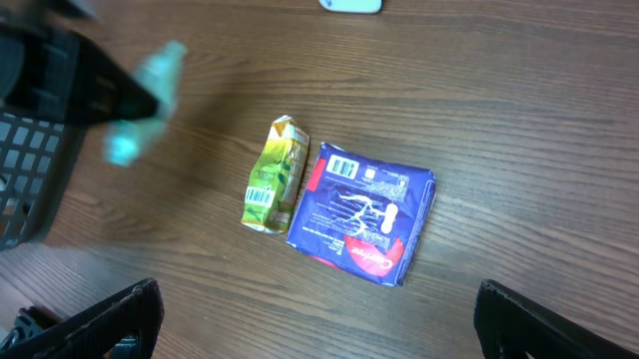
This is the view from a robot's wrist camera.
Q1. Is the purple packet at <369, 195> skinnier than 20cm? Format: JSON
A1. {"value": true}

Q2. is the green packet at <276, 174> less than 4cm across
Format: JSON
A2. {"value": false}

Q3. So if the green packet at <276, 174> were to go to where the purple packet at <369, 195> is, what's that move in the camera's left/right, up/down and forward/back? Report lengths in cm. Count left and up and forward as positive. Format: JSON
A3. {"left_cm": -10.1, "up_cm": -2.3, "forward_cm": -5.0}

